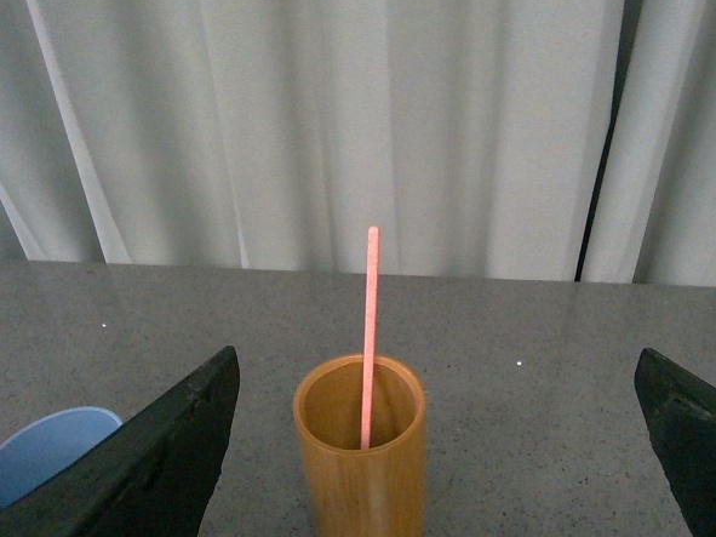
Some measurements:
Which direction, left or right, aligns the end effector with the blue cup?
left
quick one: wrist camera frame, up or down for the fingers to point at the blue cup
down
